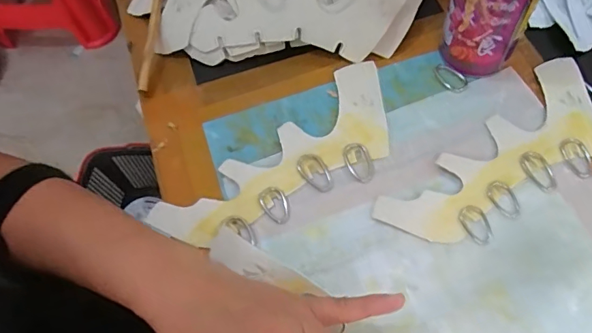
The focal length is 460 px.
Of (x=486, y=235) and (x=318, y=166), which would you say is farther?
(x=318, y=166)

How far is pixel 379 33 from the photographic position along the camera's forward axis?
1.315 feet

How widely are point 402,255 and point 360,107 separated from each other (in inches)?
5.24

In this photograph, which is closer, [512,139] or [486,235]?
[486,235]

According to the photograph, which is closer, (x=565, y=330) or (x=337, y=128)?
(x=565, y=330)

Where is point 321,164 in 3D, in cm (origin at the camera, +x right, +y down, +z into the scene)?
(2.1, -0.2, 36.5)

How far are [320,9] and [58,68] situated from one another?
4.285 feet

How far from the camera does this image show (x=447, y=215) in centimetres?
33.2

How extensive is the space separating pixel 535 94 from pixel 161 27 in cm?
34.0

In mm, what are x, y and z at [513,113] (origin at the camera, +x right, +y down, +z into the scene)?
(183, -45, 371)

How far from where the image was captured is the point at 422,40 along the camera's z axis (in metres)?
0.42

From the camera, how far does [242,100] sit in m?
0.41

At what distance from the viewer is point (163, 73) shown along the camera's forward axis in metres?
0.43

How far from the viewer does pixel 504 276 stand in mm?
309

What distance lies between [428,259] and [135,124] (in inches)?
46.95

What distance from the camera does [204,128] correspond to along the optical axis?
39.5 cm

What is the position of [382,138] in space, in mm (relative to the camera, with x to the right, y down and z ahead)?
(71, -23, 370)

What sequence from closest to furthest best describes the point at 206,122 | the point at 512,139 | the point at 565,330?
the point at 565,330 < the point at 512,139 < the point at 206,122

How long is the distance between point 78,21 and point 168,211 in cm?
129.0

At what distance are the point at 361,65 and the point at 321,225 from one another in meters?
0.16

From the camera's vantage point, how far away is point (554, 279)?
30.2 cm

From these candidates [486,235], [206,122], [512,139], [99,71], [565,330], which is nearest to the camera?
[565,330]

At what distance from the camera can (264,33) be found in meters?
0.42
